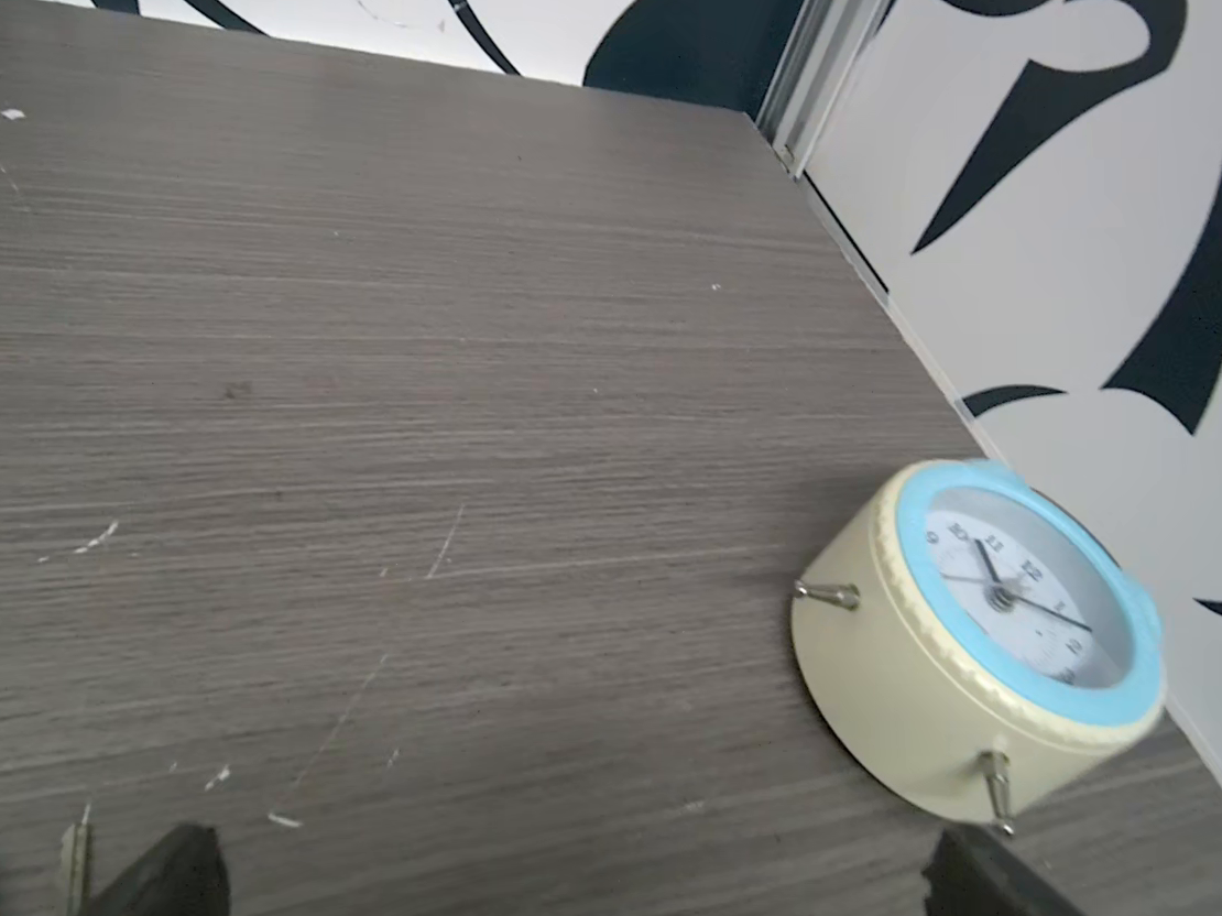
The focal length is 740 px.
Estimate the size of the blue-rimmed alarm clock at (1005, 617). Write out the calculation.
Physical span ~ 9.1 cm
Endpoints: (861, 762), (1089, 535)
Span in the image = sqrt((1089 - 861)**2 + (762 - 535)**2) = 322 px
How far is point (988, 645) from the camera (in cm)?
18.0
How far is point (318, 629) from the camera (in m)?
0.20
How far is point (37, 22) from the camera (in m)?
0.36
